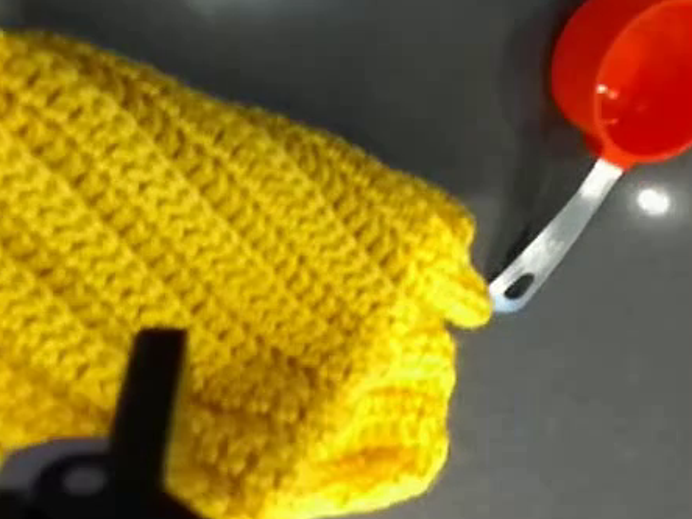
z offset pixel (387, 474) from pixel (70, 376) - 7.1 centimetres
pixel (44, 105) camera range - 30.2 centimetres
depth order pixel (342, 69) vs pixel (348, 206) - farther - pixel (342, 69)
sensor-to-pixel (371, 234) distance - 33.4 centimetres
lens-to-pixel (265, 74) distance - 37.1 centimetres
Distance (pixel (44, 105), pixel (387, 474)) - 16.3 centimetres
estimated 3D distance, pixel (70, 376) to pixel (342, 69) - 14.4 centimetres
